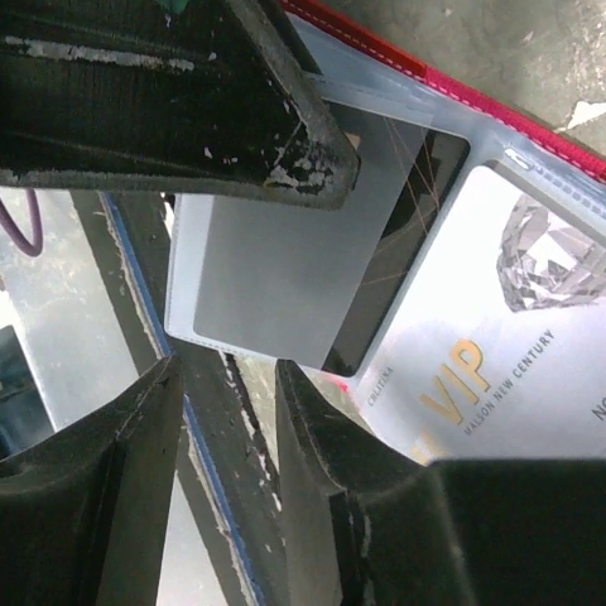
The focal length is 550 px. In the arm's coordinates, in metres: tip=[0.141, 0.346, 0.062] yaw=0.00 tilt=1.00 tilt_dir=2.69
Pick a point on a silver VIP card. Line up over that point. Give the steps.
Silver VIP card: pixel (535, 347)
Going straight down, the gripper lands at: (290, 342)
Gap right in the picture ≈ 0.060 m
Gap up in the picture ≈ 0.025 m
Picture right, in the arm's axes = (cos(yaw), sin(yaw)) = (cos(0.00), sin(0.00)) = (1.000, 0.000)
Picture up, in the arm's axes = (-sin(yaw), cos(yaw)) = (0.000, 1.000)
Move = gap right × picture right + gap up × picture up = 0.060 × (1.000, 0.000) + 0.025 × (0.000, 1.000) = (0.060, 0.025) m
New position = tip + move = (0.141, 0.346) + (0.060, 0.025) = (0.201, 0.371) m
Distance to move = √(0.060² + 0.025²) = 0.065 m
Lined up before moving (within 0.02 m)? 0.065 ≥ 0.02, so no
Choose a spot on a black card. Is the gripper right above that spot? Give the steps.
Black card: pixel (402, 241)
Going straight down, the gripper lands at: (290, 342)
Gap right in the picture ≈ 0.023 m
Gap up in the picture ≈ 0.036 m
Picture right, in the arm's axes = (cos(yaw), sin(yaw)) = (cos(0.00), sin(0.00)) = (1.000, 0.000)
Picture up, in the arm's axes = (-sin(yaw), cos(yaw)) = (0.000, 1.000)
Move = gap right × picture right + gap up × picture up = 0.023 × (1.000, 0.000) + 0.036 × (0.000, 1.000) = (0.023, 0.036) m
New position = tip + move = (0.141, 0.346) + (0.023, 0.036) = (0.164, 0.382) m
Distance to move = √(0.023² + 0.036²) = 0.043 m
Lined up (within 0.02 m)? 0.043 ≥ 0.02, so no
